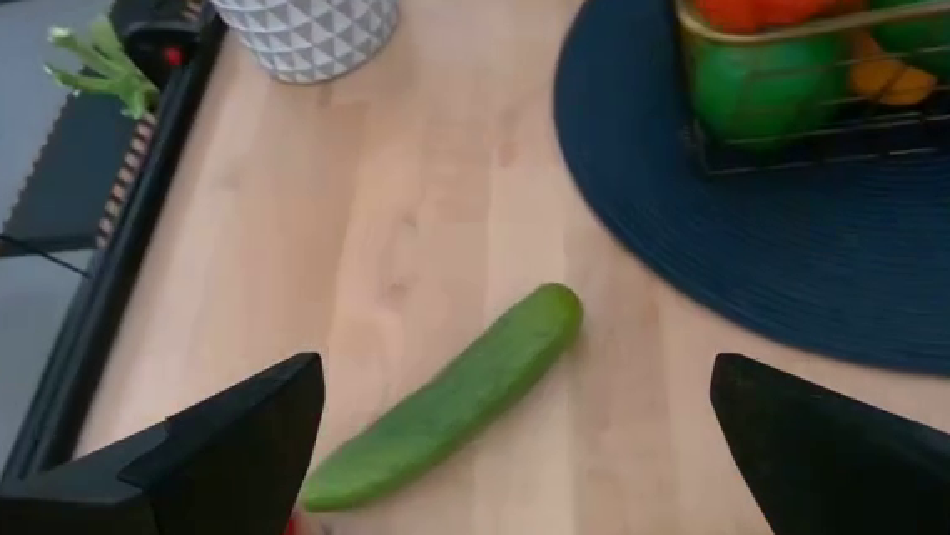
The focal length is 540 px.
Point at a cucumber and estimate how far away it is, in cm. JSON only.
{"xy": [426, 427], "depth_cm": 24.8}
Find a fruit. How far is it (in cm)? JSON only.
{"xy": [768, 87], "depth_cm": 23.4}
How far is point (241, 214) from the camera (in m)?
0.384
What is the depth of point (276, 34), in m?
0.384
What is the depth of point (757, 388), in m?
0.092
